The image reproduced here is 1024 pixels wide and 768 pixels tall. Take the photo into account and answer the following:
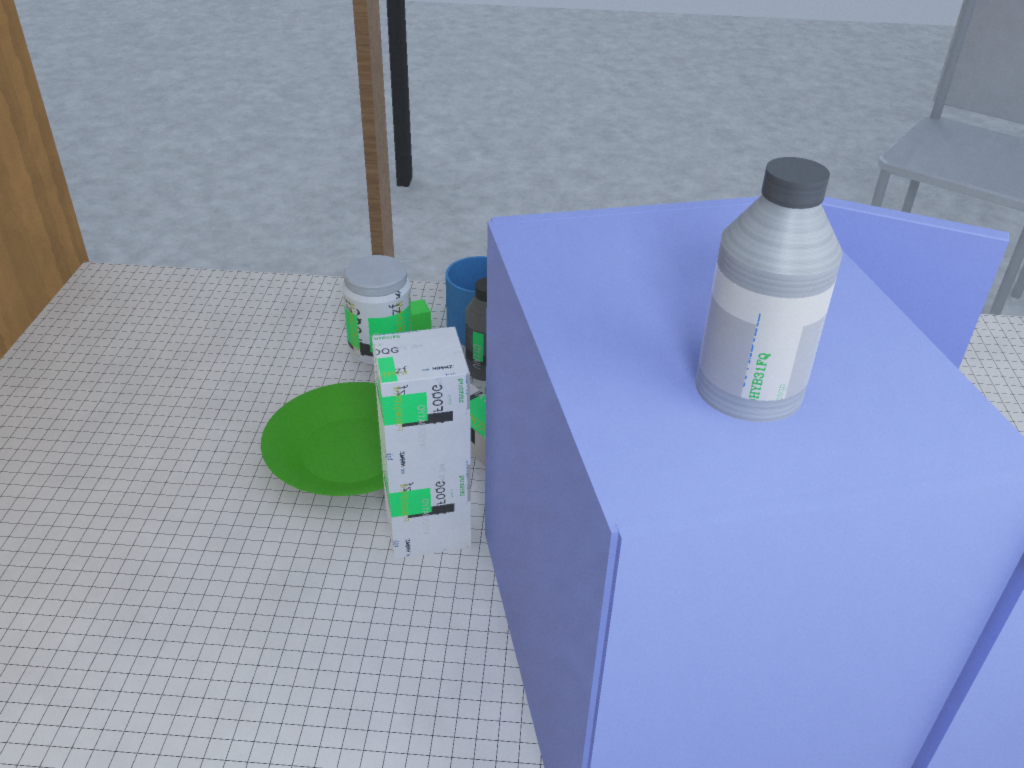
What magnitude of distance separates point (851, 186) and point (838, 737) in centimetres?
314.6

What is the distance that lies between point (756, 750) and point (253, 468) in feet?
1.859

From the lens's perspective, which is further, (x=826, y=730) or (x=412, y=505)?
(x=412, y=505)

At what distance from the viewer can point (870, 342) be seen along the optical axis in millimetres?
573

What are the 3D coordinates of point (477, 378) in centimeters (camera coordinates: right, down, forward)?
(-3.9, -0.6, 107.2)

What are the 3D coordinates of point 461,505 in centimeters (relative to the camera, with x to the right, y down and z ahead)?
(-4.5, 10.8, 83.4)

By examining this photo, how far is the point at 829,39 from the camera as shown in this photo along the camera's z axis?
187.79 inches

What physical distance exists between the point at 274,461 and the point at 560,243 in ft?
1.370

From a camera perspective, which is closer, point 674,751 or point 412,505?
point 674,751

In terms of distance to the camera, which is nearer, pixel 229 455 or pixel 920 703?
pixel 920 703

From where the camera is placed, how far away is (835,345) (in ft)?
1.868

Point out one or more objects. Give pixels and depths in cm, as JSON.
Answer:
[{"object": "bottle", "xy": [770, 296], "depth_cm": 46.2}, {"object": "box", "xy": [424, 439], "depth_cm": 77.8}]

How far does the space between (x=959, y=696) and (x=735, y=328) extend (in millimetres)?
300

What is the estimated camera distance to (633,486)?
0.468 m

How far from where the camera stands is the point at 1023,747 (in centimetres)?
65.5

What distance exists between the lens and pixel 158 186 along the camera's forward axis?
3.288 meters

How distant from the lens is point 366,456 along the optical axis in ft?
3.149

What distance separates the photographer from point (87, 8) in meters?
4.886
